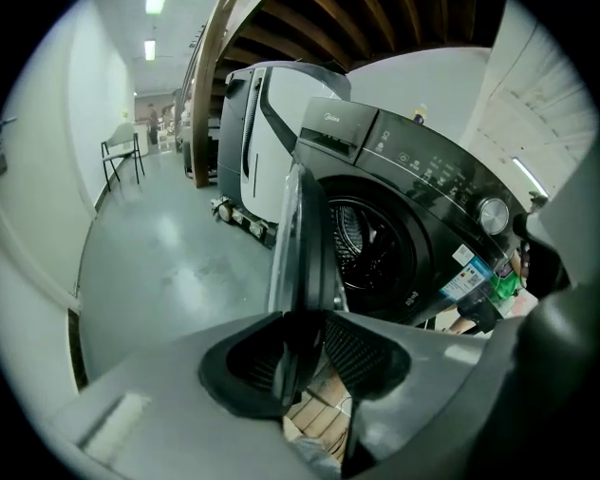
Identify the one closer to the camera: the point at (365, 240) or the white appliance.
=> the white appliance
